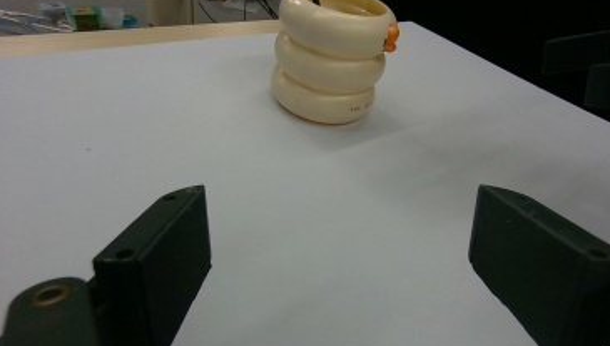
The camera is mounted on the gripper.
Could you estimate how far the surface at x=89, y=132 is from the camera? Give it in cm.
28.0 centimetres
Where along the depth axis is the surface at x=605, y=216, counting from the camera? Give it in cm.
31.6 centimetres
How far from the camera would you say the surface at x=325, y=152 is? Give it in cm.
31.3 centimetres
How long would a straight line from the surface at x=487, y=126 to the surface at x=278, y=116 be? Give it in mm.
240 millimetres
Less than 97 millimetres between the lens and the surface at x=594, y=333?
yes
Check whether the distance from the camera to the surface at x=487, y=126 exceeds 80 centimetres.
no
